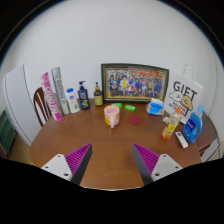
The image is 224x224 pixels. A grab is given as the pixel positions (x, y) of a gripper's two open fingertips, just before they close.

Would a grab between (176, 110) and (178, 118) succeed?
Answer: Yes

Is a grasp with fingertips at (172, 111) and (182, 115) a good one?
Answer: Yes

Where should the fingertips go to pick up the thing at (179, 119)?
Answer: [[173, 111], [181, 115]]

